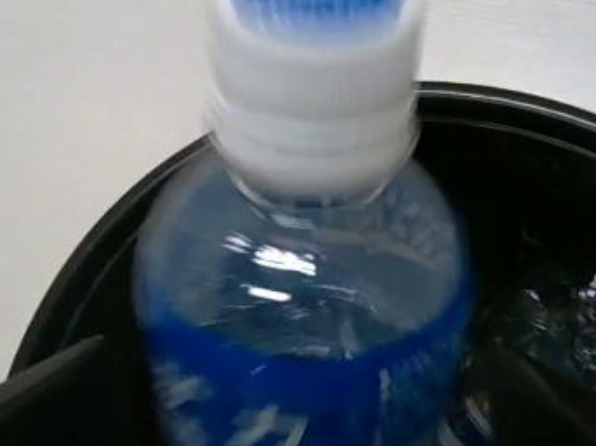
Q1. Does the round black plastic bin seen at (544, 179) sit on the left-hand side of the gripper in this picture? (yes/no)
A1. No.

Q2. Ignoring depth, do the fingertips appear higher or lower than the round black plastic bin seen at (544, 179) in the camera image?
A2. Lower.

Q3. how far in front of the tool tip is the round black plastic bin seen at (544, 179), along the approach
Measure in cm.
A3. 6.3

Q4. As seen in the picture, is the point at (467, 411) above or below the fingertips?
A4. Below.

